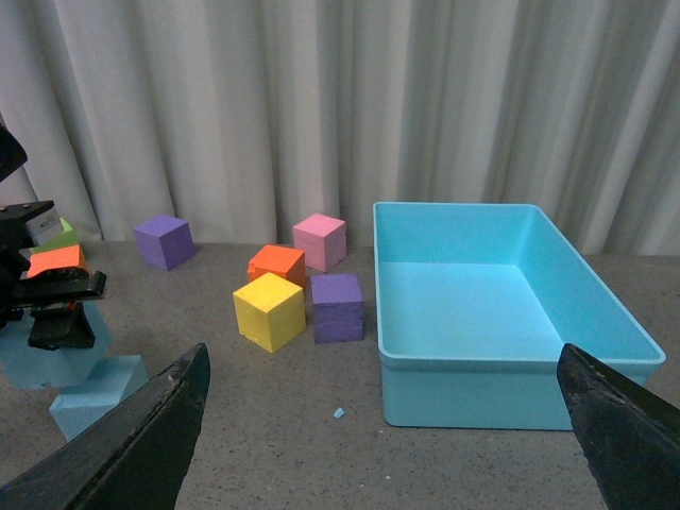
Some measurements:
Query: In the direction the fingers point, how far is the yellow foam cube near column 270, row 303 ahead of the jaws?
Result: about 311 millimeters
Query: Measure the sideways offset of the yellow foam cube near column 270, row 303 from the jaws.
Result: 88 millimeters left
